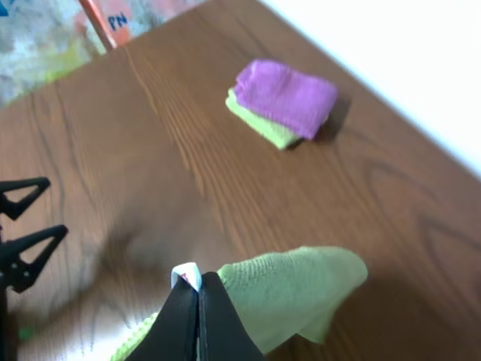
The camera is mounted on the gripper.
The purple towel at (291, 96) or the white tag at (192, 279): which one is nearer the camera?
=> the white tag
